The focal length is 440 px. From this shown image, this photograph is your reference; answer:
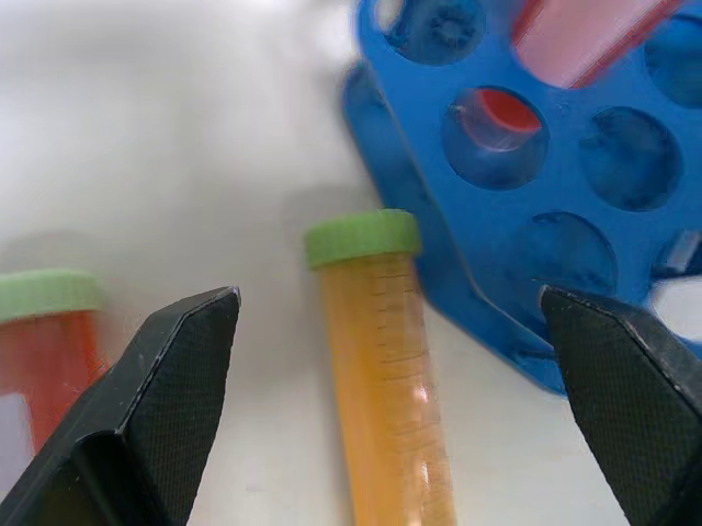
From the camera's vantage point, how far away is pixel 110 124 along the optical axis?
133mm

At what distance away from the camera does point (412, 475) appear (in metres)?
0.117

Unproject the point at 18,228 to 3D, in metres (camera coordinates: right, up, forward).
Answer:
(-0.097, 0.012, 0.124)

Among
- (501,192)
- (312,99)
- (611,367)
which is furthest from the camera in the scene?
(312,99)

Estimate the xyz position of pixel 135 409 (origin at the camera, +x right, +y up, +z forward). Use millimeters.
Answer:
(-29, -19, 58)

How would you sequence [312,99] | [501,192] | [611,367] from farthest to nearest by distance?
[312,99] → [501,192] → [611,367]

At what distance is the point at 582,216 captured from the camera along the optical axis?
108mm

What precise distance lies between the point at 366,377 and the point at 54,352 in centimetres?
7.8

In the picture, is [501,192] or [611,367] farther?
[501,192]

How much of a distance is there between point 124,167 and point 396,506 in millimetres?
126

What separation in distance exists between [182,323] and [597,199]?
0.332ft

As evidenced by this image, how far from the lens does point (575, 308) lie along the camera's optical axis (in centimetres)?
8.6

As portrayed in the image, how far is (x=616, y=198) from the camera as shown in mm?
117

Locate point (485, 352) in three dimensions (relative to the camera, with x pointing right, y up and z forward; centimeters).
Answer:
(4.2, -2.6, 13.4)

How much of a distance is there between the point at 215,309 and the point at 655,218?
0.363 feet

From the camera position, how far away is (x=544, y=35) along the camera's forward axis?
0.336ft

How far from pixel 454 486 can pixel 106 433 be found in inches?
4.03

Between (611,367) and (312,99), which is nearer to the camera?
(611,367)

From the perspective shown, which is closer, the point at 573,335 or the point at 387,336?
the point at 573,335

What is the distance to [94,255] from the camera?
0.410 feet

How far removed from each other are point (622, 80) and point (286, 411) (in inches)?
5.10

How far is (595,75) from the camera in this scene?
0.354 ft

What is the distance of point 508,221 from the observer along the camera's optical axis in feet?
0.346
